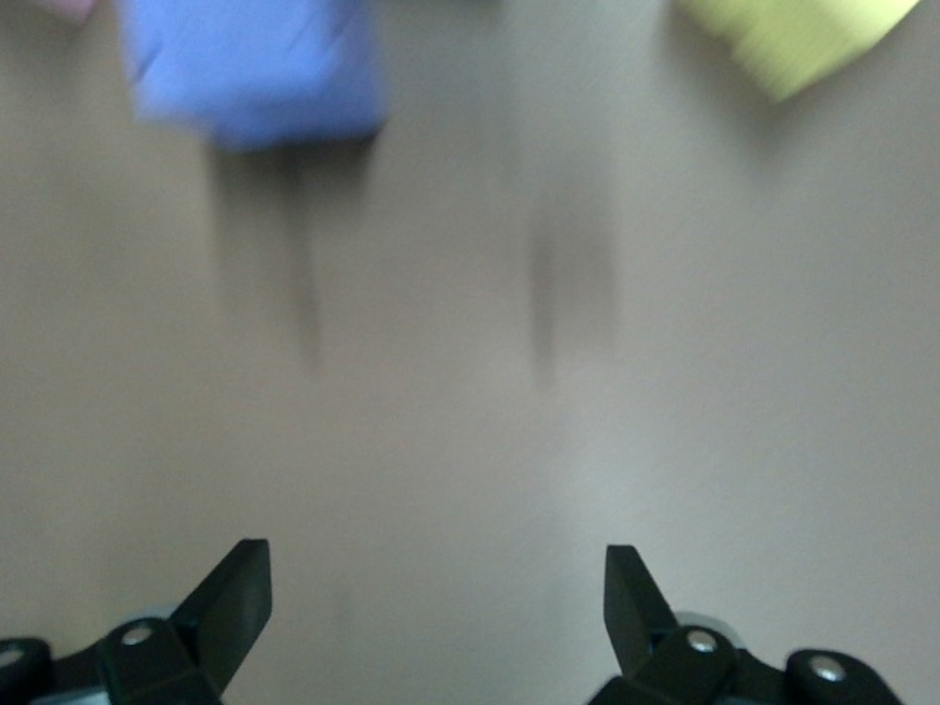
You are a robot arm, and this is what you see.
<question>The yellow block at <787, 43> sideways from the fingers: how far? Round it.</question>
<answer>11cm right</answer>
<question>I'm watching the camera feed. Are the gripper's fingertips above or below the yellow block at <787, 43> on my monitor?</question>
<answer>below</answer>
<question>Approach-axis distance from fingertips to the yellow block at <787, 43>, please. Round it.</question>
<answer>around 3cm</answer>
